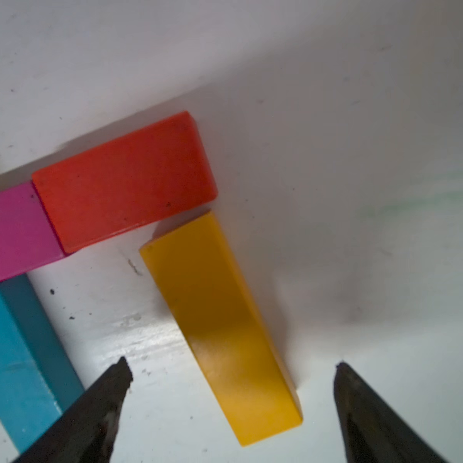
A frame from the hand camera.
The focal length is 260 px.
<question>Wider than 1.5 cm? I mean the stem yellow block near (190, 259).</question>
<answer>yes</answer>
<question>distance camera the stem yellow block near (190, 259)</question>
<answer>Depth: 93 mm.</answer>
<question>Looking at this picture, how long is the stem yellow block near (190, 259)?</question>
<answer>It's about 87 mm long.</answer>
